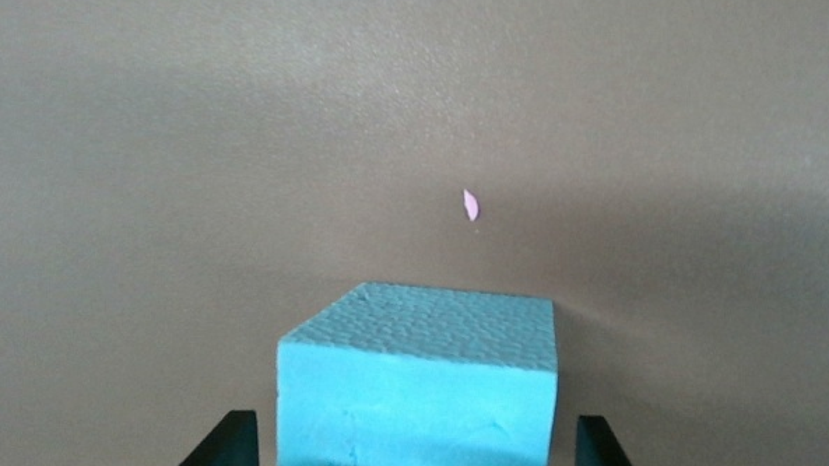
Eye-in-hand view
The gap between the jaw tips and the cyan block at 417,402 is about 2.3 in.
